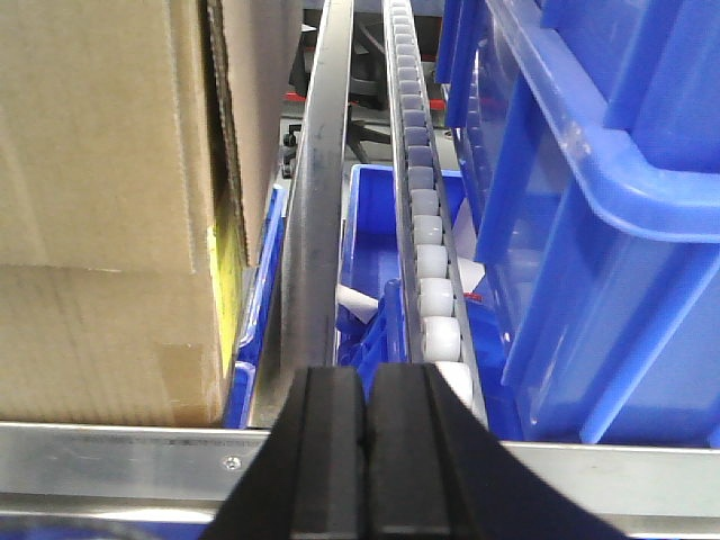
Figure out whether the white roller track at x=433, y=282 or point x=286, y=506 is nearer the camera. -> point x=286, y=506
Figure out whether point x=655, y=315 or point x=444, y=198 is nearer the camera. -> point x=655, y=315
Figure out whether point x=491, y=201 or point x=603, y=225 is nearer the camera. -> point x=603, y=225
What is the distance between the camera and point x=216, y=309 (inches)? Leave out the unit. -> 8.6
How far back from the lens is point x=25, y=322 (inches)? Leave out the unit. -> 8.5
